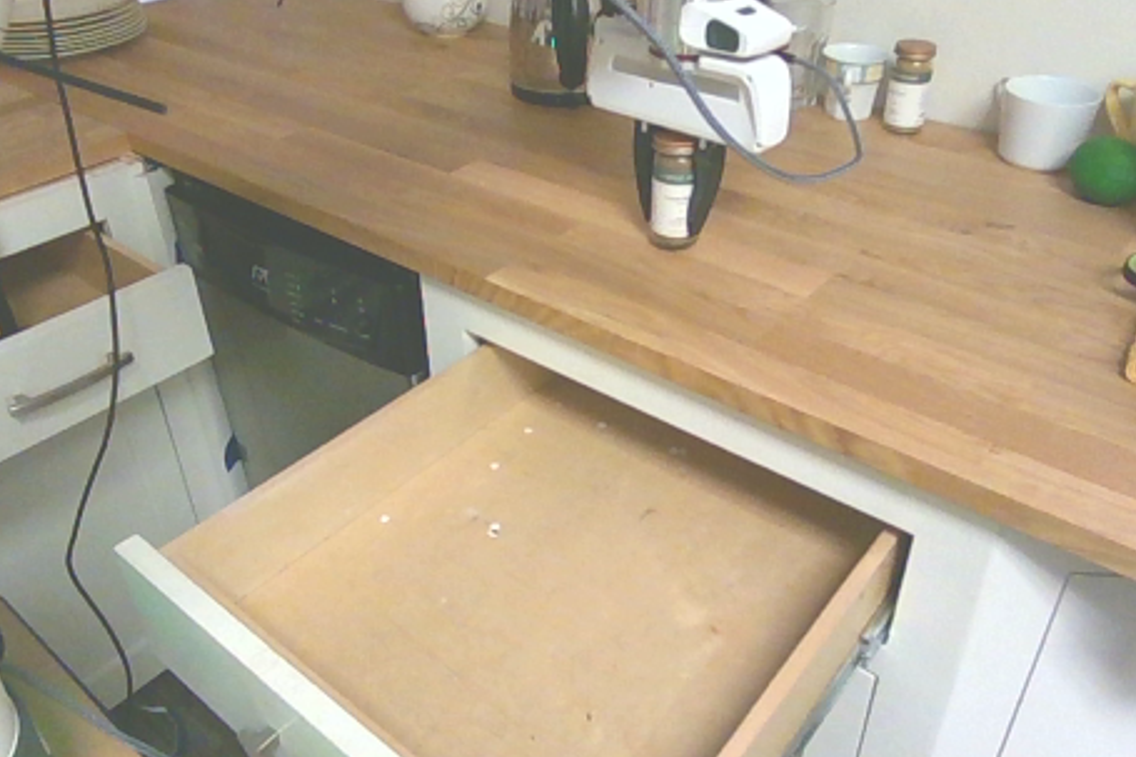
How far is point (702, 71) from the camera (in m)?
0.81
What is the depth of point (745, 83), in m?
0.78
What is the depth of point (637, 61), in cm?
85.6
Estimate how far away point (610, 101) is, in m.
0.89
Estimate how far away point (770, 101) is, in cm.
77.5
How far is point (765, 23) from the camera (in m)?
0.77
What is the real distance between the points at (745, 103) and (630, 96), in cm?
12.4
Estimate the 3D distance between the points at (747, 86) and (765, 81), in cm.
1.6
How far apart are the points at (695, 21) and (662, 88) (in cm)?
8.2
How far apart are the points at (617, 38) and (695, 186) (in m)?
0.15
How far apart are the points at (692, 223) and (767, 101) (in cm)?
14.7
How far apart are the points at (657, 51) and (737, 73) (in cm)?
7.8
